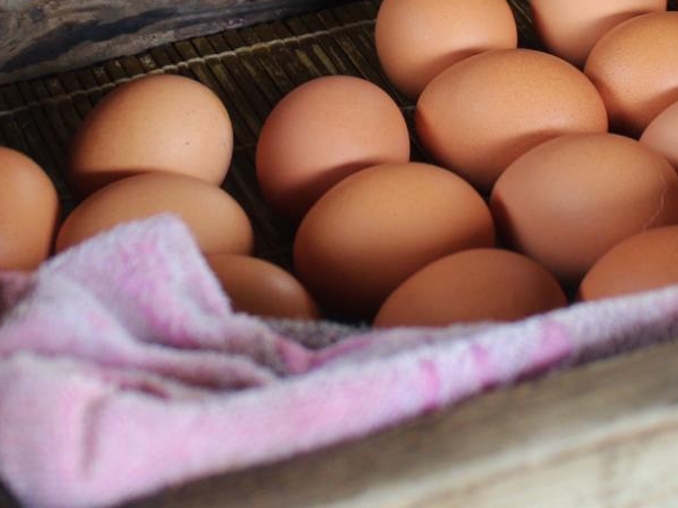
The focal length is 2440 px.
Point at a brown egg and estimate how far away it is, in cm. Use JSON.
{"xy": [386, 233], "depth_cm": 69.6}
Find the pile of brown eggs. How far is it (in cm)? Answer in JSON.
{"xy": [536, 130], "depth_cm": 73.7}
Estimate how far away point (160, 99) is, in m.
0.75
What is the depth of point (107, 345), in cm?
57.6
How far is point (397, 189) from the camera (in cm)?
70.4
